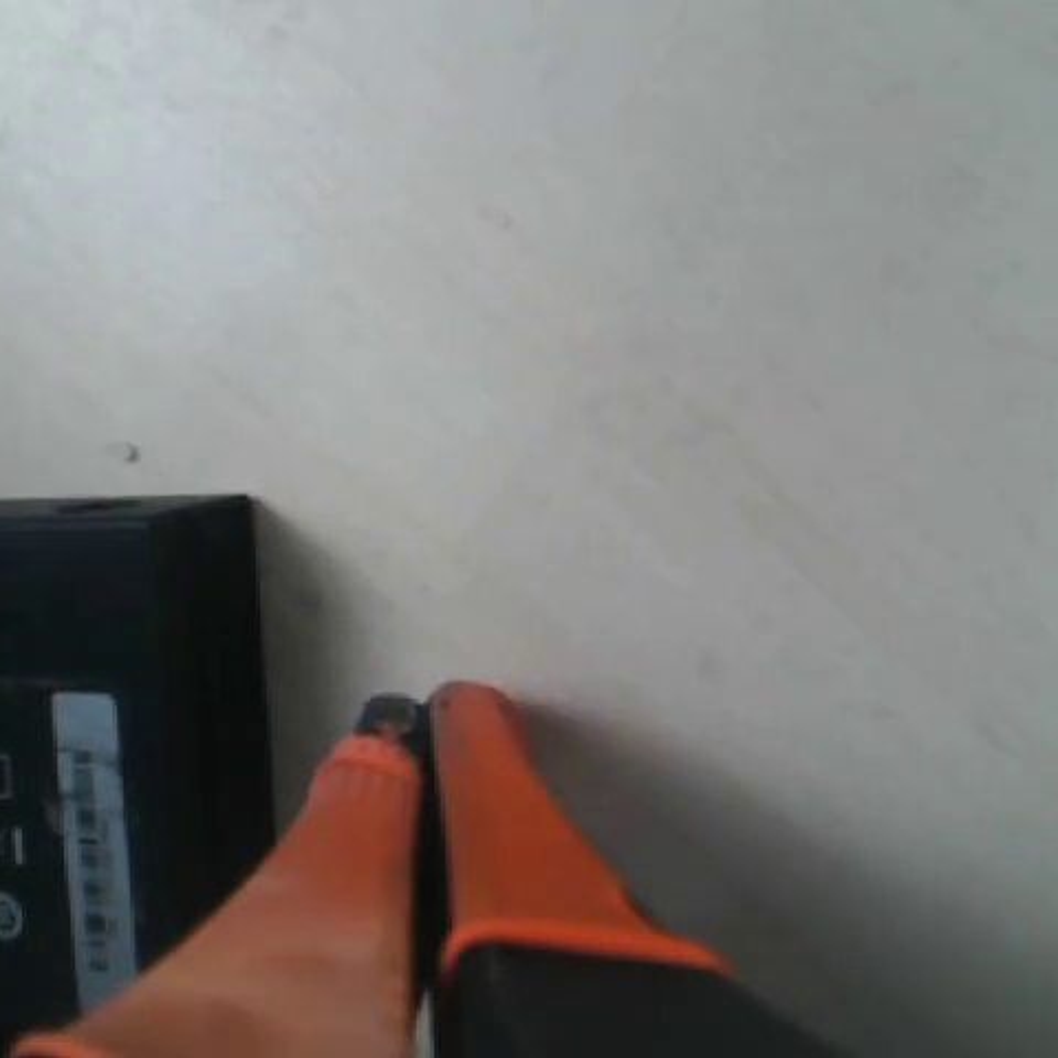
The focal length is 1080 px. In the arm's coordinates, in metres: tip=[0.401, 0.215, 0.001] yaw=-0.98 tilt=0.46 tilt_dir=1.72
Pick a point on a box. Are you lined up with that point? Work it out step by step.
Box: at (45, 748)
Going straight down, the gripper lands at: (476, 726)
Offset right in the picture ≈ -0.042 m
Offset up in the picture ≈ 0.000 m
Picture right, in the arm's axes = (cos(yaw), sin(yaw)) = (cos(-0.98), sin(-0.98)) = (0.557, -0.830)
Picture up, in the arm's axes = (-sin(yaw), cos(yaw)) = (0.830, 0.557)
Move = offset right · picture right + offset up · picture up = -0.042 · (0.557, -0.830) + 0.000 · (0.830, 0.557) = (-0.023, 0.035) m
New position = tip + move = (0.401, 0.215) + (-0.023, 0.035) = (0.378, 0.250) m
Distance to move = √((-0.023)² + 0.035²) = 0.042 m
Lined up (within 0.02 m)? 0.042 ≥ 0.02, so no
